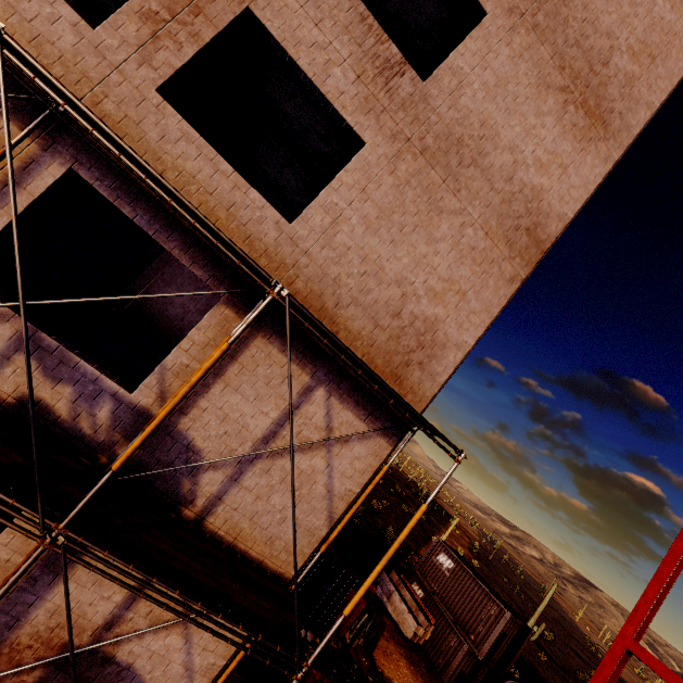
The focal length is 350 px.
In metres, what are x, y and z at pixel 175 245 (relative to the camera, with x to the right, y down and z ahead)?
(-2.79, -1.60, 5.83)

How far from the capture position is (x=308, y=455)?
22.3 ft

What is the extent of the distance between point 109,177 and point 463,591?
24396 millimetres

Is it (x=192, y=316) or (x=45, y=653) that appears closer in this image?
(x=45, y=653)

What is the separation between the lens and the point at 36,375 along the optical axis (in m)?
5.40

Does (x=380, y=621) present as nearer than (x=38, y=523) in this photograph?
No

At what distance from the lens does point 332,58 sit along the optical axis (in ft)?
20.8

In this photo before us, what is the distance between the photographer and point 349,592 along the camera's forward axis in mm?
14837

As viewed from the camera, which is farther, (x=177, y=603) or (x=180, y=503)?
(x=180, y=503)

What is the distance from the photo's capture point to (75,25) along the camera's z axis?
521 cm

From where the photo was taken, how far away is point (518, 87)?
24.8 feet

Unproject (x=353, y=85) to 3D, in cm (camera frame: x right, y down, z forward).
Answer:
(22, -481, 650)

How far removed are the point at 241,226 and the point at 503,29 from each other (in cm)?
703

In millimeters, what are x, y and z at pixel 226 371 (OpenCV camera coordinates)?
(-2059, 545, 6220)

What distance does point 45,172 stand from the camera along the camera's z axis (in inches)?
206

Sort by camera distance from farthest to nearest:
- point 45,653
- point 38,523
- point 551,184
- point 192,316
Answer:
point 192,316
point 551,184
point 45,653
point 38,523

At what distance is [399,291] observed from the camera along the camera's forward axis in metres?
7.09

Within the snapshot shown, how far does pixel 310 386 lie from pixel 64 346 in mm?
4034

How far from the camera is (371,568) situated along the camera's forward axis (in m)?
23.4

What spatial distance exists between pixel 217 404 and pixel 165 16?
6384 mm

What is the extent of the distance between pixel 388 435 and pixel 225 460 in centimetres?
323

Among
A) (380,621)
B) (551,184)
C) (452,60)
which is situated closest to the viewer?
(452,60)

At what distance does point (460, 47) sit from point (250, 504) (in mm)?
9995
